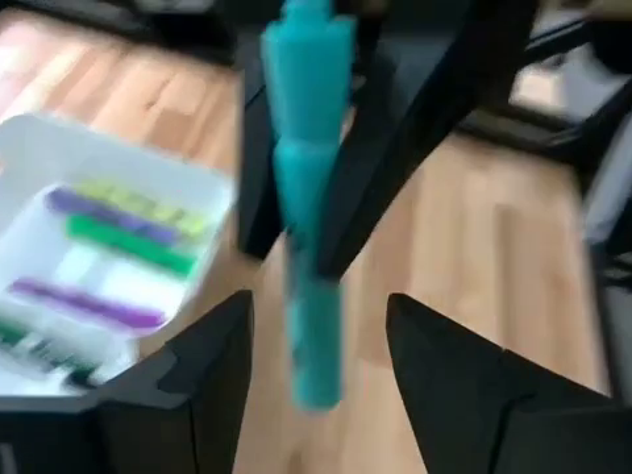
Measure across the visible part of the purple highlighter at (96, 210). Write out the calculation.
Physical size ≈ 12.4 cm
Endpoints: (46, 195), (179, 237)
Size in the image = √((179 - 46)² + (237 - 195)²) = 139 px
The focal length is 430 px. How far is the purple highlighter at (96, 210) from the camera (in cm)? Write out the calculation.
Distance from the camera = focal length × physical size / size in the image = 430 × 12.4 / 139 = 38.4 cm
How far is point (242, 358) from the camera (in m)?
0.09
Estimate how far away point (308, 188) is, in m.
0.10
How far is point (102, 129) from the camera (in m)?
0.44
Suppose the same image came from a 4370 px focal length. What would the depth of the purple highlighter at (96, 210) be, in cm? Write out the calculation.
Distance from the camera = focal length × physical size / size in the image = 4370 × 12.4 / 139 = 389.8 cm
